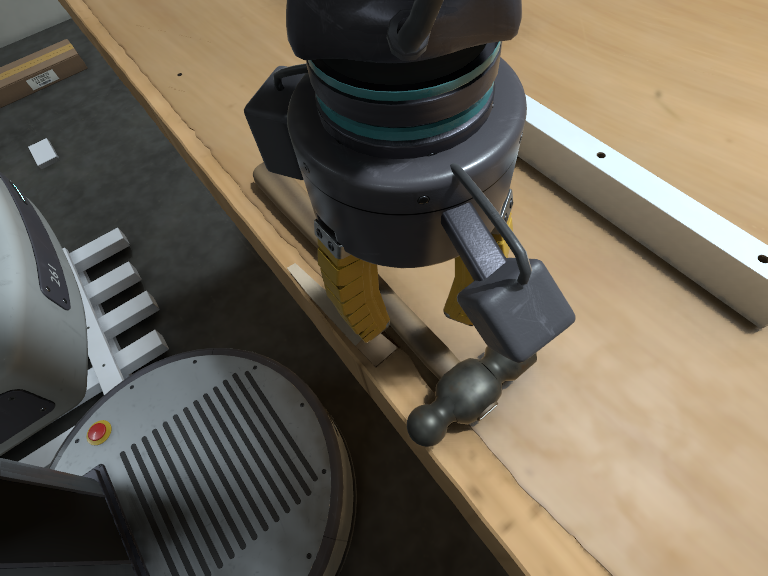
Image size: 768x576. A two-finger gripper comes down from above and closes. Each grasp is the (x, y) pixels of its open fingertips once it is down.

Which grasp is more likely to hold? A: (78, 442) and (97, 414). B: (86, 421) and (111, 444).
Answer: B

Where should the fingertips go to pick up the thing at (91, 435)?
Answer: [[89, 446], [107, 418]]

